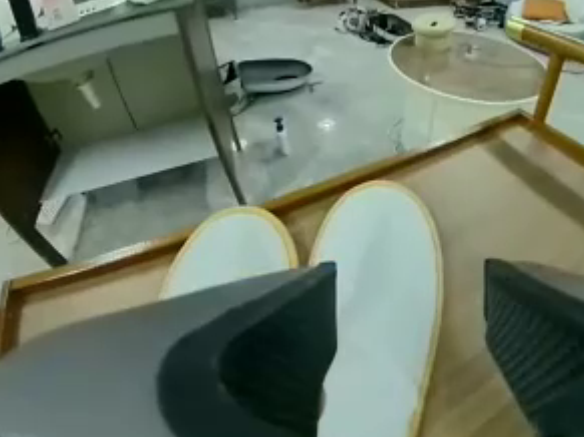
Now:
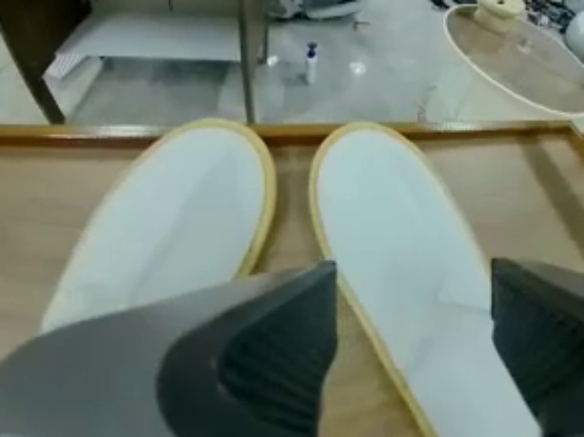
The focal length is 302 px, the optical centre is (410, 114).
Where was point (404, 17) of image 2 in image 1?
[353, 64]
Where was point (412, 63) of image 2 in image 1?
[375, 104]
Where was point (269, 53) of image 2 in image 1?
[240, 139]
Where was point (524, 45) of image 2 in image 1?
[471, 51]
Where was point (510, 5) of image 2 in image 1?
[443, 22]
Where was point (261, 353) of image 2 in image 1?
on the gripper
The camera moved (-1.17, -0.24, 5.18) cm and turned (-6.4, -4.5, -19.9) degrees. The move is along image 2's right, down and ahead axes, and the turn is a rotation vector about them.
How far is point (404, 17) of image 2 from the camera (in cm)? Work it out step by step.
Same point in image 1: (353, 64)
Lens distortion: small
Without the rotation = (353, 64) rotated by (6.4, 4.5, 19.9) degrees = (402, 17)
Shift in x = 402 − 404 = -2 px, too small to triangulate
Depth ≈ 185.3 cm
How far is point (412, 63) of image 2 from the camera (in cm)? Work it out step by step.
Same point in image 1: (375, 104)
Lens distortion: small
Without the rotation = (375, 104) rotated by (6.4, 4.5, 19.9) degrees = (410, 63)
Shift in x = 410 − 412 = -2 px, too small to triangulate
Depth ≈ 152.6 cm
